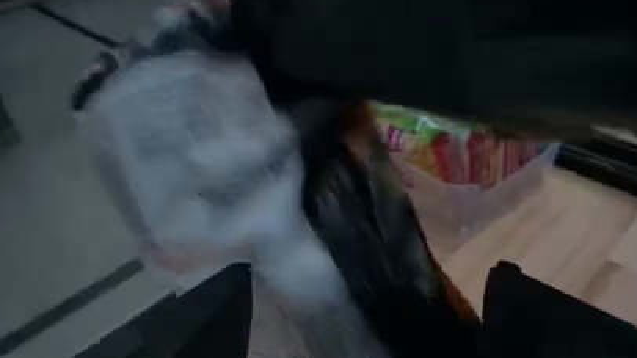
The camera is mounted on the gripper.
What depth would a depth sensor at the camera report for the point at (98, 38)? I need it in metres. Tell me briefly.

3.51 m, roughly.

Give the 3D distance separating the point at (33, 115) and the point at (33, 311). I need it in metres. Tell me briefly.

Approximately 1.42 m.

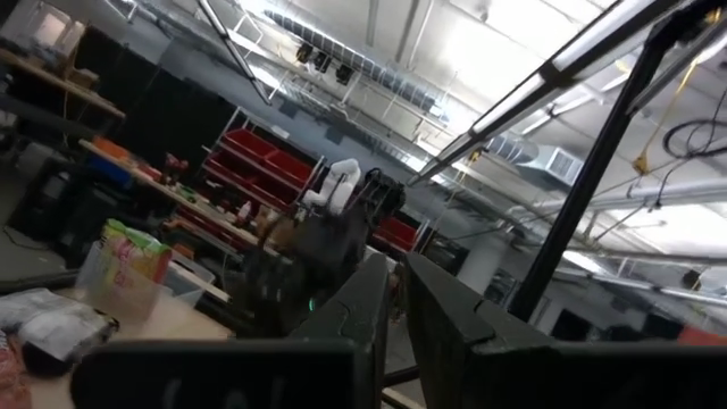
What depth would a depth sensor at the camera report for the point at (596, 44)? I need it in metres. Tell me briefly.

1.61 m, roughly.

Give the 3D distance separating the point at (444, 34) and the point at (612, 125). I need it in metres. Tell me briefly.

Approximately 2.47 m.

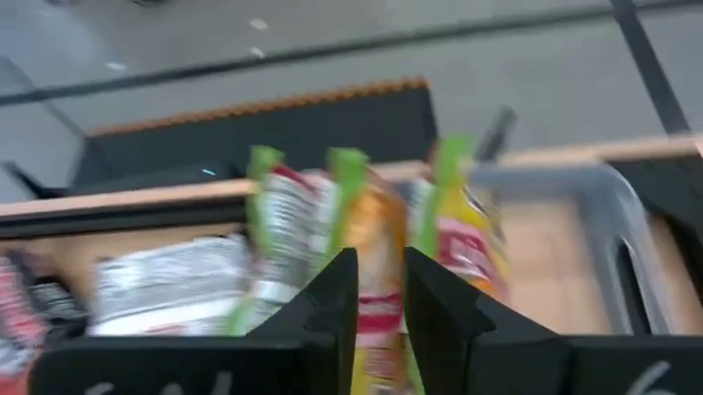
What depth would a depth sensor at the camera report for the point at (646, 125)? I need it in metres. Tell me briefly.

1.20 m, roughly.

Give the 3D distance separating the point at (550, 215) and the point at (388, 284). I need it in metres. Tell me briefly.

Approximately 0.18 m.

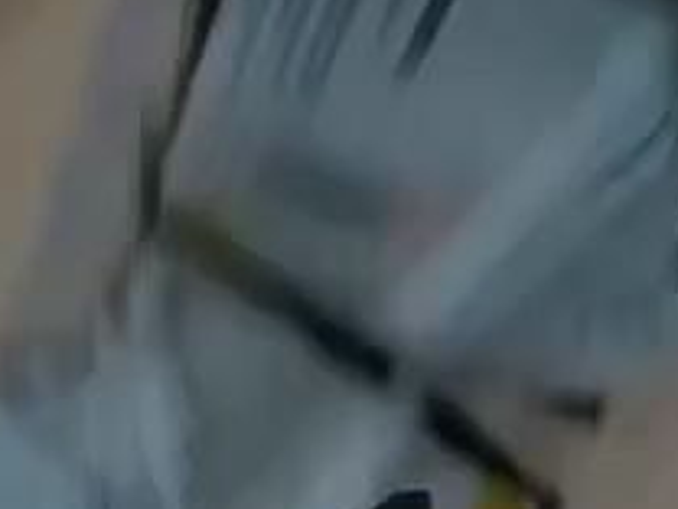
What depth would a depth sensor at the camera report for the point at (4, 40)? I need it in metres. Tell me briefly.

0.24 m, roughly.

Give the 3D distance separating the point at (86, 122) and the point at (57, 432). I need it in metres. Tell me briefly.

Approximately 0.07 m.

